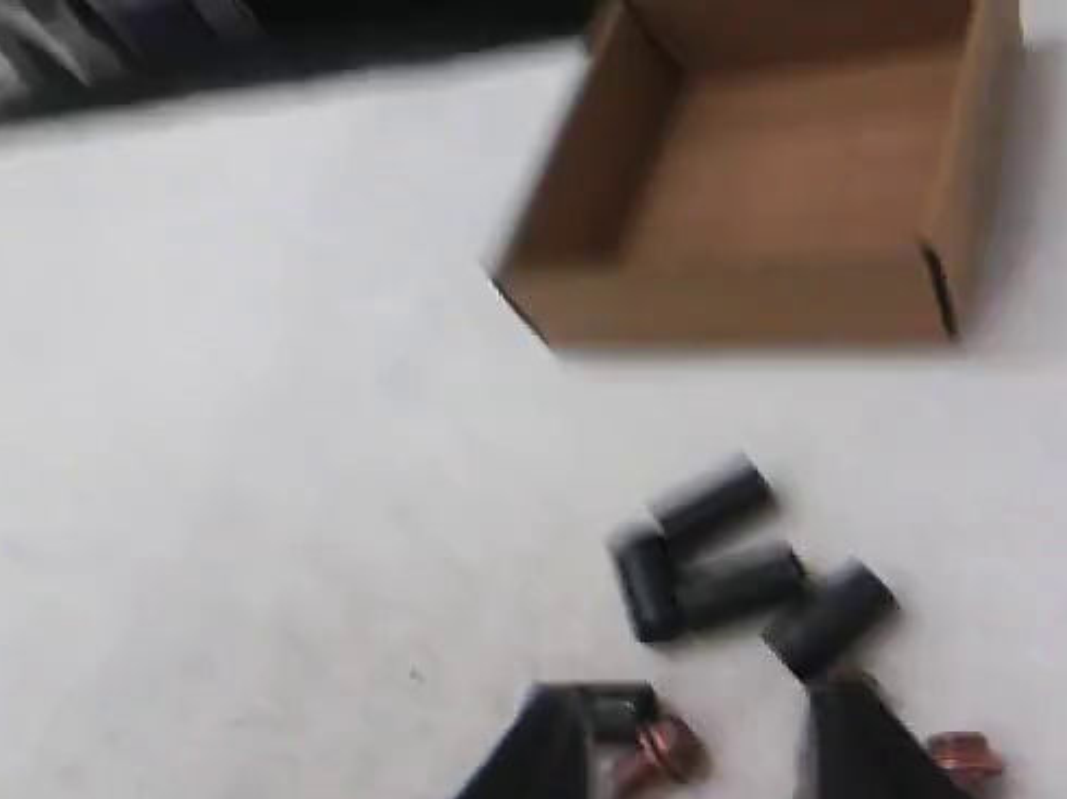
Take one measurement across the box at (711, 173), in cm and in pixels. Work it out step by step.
Physical size: about 15.5 cm
Endpoints: (543, 173), (996, 173)
Size in the image = 996 - 543 = 453 px
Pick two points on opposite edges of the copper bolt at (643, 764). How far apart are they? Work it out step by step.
Physical size: about 2.5 cm
Endpoints: (609, 782), (697, 738)
Size in the image = sqrt((697 - 609)^2 + (782 - 738)^2) = 98 px
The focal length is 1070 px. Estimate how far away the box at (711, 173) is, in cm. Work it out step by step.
Depth = focal length * physical size / size in the image = 1070 * 15.5 / 453 = 36.6 cm
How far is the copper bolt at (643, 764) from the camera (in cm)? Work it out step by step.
Depth = focal length * physical size / size in the image = 1070 * 2.5 / 98 = 27.3 cm
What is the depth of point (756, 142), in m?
0.40
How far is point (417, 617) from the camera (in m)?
0.34
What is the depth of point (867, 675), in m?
0.28
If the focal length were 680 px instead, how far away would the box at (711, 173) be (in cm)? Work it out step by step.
Depth = focal length * physical size / size in the image = 680 * 15.5 / 453 = 23.3 cm
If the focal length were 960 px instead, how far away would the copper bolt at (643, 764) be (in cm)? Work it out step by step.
Depth = focal length * physical size / size in the image = 960 * 2.5 / 98 = 24.5 cm
